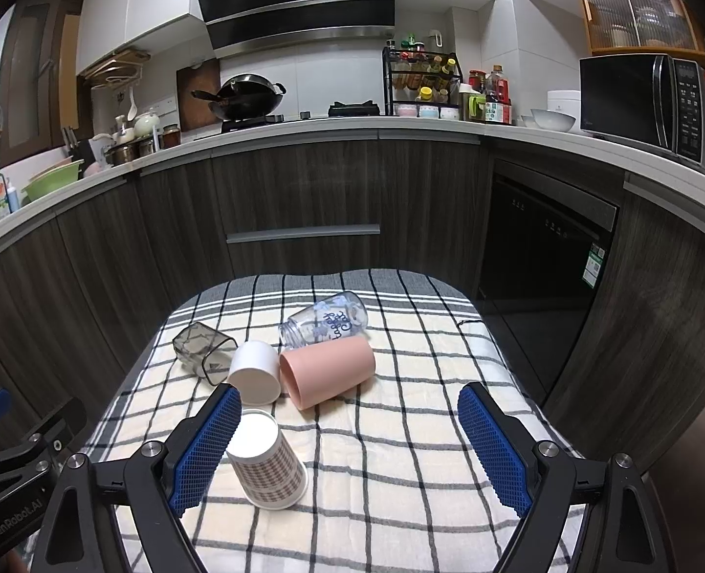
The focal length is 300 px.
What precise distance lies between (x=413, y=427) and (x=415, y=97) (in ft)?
4.87

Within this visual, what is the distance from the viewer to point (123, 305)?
92.1 centimetres

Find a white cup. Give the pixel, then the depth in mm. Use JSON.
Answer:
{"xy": [254, 372], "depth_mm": 331}

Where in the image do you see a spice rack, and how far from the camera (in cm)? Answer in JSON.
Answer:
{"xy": [421, 83], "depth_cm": 117.2}

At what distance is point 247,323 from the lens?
20.22 inches

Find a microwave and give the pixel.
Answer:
(643,100)

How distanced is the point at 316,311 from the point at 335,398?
0.411ft

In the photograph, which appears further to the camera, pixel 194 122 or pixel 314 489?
pixel 194 122

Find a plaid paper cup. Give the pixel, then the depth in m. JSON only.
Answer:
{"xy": [267, 467], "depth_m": 0.207}

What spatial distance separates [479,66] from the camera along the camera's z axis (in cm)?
109.8

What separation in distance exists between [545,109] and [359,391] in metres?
1.21

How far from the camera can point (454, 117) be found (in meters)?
1.11

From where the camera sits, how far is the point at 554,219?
1.981 ft

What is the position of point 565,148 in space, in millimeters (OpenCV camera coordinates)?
(458, -306, 482)

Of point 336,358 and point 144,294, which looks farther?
point 144,294

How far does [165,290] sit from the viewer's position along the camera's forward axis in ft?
4.00

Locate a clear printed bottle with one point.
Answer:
[328,323]

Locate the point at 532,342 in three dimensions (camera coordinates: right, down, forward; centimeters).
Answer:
(51.2, 15.3, 73.9)

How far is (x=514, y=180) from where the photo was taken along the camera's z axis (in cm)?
78.4

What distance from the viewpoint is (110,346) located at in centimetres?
81.8

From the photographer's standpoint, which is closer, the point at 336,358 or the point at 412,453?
the point at 412,453

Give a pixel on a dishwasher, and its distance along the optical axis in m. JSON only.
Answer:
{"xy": [545, 262], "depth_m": 0.664}
